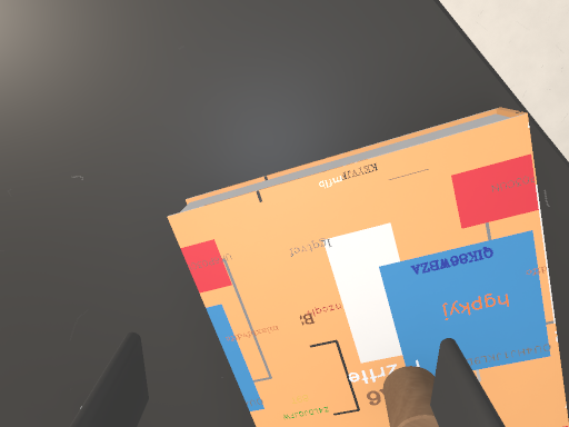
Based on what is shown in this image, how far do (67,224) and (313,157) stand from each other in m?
0.13

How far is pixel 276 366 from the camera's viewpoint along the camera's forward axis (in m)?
0.20

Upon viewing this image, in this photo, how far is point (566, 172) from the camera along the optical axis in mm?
179

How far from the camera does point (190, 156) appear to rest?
0.19 meters

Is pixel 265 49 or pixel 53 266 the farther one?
pixel 53 266

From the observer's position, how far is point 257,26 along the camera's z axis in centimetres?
17.1

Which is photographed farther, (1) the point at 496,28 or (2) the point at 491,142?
(1) the point at 496,28

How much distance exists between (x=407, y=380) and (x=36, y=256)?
0.20 metres

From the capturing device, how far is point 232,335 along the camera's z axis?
19.2 cm

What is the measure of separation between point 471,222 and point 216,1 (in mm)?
138

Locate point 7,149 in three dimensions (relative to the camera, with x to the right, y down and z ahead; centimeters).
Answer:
(-13.4, -3.1, 19.9)

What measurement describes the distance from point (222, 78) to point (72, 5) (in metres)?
0.07

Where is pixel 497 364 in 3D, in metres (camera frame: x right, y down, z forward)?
(0.096, 0.068, 0.185)

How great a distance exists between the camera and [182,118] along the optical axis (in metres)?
0.19

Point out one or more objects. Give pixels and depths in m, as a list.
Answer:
- book (382, 275): 0.175 m
- cylinder (409, 397): 0.171 m

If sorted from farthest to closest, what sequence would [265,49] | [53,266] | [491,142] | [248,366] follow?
[53,266], [248,366], [265,49], [491,142]

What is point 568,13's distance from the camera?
0.86m

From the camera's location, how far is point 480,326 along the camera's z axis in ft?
0.59
